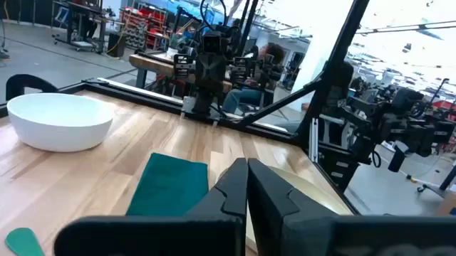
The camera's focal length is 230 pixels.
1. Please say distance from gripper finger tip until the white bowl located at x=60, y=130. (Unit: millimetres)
376
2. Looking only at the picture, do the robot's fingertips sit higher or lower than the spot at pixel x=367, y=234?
higher
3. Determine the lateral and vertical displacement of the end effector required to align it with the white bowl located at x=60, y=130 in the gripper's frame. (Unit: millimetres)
279 to the left; 69 down
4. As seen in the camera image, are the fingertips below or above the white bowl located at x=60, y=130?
below
